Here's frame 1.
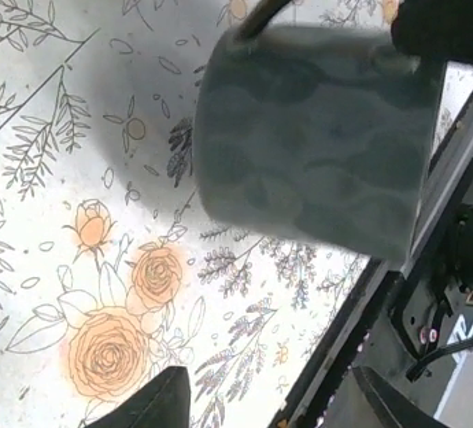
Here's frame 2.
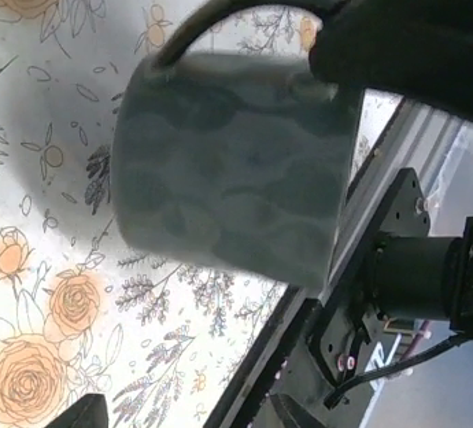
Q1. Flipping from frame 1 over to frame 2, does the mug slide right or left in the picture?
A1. Left

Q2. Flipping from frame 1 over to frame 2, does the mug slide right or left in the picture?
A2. Left

